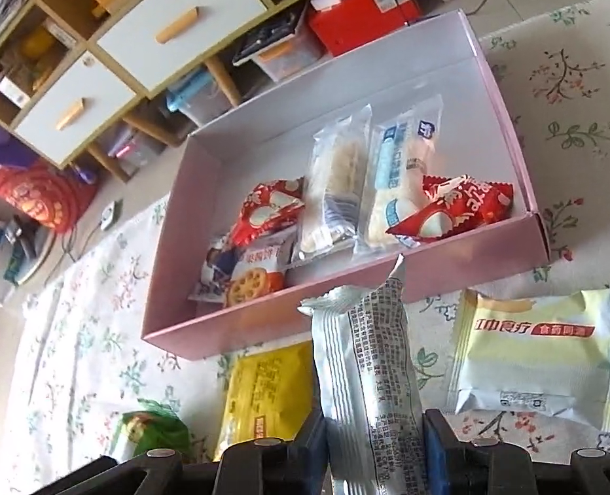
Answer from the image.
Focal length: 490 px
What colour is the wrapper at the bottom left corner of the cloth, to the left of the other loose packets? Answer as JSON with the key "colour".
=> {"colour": "green"}
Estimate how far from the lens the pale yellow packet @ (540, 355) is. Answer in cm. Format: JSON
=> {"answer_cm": 18.7}
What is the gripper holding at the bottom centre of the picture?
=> a silvery-white printed packet
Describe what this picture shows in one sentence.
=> A gripper holds a packet in front of an open pink box containing wrapped snacks, with more packets lying around it on a flowered cloth.
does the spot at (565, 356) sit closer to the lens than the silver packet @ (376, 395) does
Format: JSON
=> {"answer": false}
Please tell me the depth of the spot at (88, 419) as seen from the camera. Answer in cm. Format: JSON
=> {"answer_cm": 37.6}
